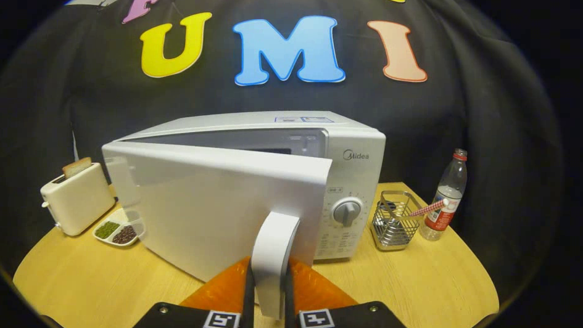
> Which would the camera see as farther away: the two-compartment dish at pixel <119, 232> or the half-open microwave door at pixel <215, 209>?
the two-compartment dish
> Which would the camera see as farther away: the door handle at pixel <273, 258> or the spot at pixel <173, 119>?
the spot at pixel <173, 119>
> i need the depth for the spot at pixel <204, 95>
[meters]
~0.597 m
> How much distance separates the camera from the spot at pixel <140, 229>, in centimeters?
~24.4 cm
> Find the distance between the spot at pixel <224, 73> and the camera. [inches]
~22.8 in
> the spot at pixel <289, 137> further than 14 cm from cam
yes
